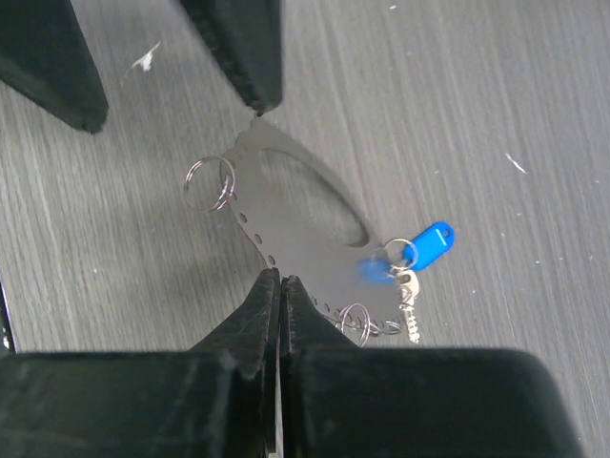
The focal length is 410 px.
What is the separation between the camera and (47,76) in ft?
0.40

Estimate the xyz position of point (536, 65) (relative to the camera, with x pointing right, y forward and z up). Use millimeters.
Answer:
(200, 364, 142)

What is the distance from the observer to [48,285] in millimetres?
220

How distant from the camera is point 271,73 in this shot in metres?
0.10

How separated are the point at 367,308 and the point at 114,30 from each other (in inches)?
9.47

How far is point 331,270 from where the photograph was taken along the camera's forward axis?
0.28 meters

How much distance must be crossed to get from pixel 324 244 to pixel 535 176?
0.667ft

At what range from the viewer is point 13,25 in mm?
113

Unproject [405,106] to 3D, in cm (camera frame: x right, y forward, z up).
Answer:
(7.5, 31.3, 9.2)

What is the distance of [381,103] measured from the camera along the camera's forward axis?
306 millimetres

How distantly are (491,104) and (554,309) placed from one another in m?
0.18

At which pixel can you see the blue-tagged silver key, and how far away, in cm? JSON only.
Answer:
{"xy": [428, 238], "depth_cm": 30.8}

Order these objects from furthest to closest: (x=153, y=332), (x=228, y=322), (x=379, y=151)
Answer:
(x=379, y=151) > (x=153, y=332) > (x=228, y=322)

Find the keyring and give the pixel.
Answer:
[227,195]

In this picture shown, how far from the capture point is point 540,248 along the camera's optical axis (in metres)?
0.35

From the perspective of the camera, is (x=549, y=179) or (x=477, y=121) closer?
(x=477, y=121)

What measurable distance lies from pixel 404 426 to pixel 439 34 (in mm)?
357

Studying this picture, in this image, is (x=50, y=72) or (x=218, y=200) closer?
(x=50, y=72)

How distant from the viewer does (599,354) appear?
36.7 cm
